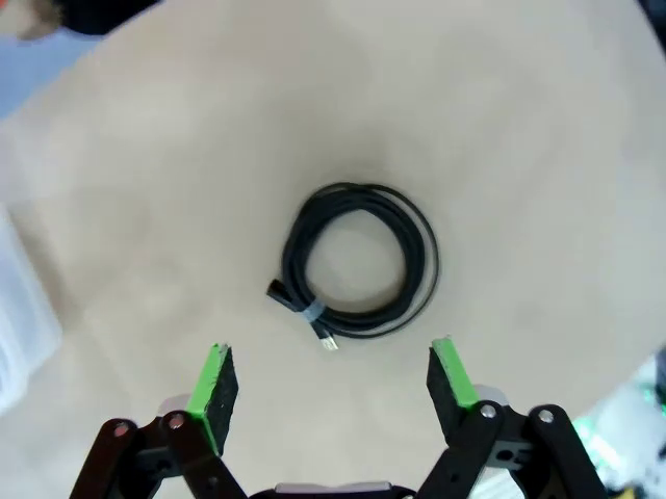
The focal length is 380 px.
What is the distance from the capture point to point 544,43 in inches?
12.17

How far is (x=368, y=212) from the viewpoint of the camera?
0.315 meters

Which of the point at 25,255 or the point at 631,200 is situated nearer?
the point at 25,255

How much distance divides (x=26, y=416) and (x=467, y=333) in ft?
1.651

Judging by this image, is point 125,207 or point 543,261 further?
point 543,261

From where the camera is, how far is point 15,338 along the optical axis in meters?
0.219

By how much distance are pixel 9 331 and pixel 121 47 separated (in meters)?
0.271

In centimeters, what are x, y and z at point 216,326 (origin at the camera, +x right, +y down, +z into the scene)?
(-10.1, 6.1, 31.6)

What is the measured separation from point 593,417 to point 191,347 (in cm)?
66.2

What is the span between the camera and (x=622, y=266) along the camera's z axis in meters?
0.344

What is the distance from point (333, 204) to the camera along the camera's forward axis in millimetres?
298

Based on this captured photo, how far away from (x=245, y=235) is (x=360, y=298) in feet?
0.366

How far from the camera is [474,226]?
323 millimetres

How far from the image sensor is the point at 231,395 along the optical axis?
0.131m

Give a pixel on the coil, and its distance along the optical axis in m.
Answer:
[359, 272], 0.320 m

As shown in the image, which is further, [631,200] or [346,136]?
[631,200]

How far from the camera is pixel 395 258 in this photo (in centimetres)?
32.1

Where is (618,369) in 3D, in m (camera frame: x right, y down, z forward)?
(0.357, 0.140, 0.359)
